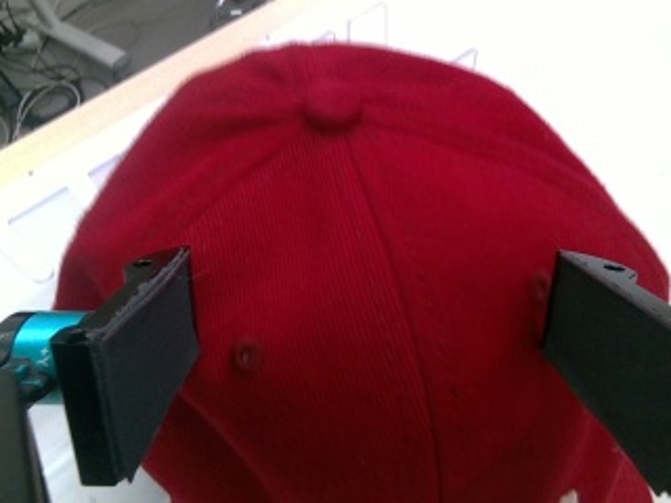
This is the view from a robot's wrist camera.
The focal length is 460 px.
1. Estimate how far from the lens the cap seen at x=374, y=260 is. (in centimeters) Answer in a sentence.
From the viewpoint of this photo, the cap seen at x=374, y=260 is 9.8cm away.
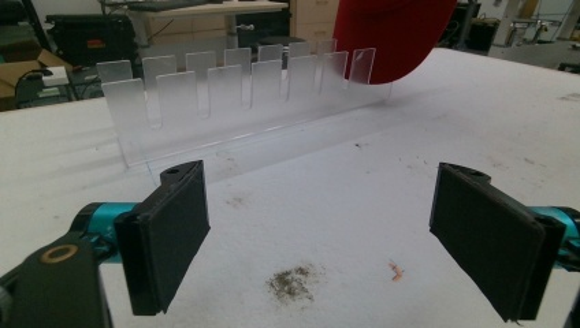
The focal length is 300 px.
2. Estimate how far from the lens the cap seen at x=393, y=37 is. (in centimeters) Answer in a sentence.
From the viewpoint of this photo, the cap seen at x=393, y=37 is 31.2cm away.
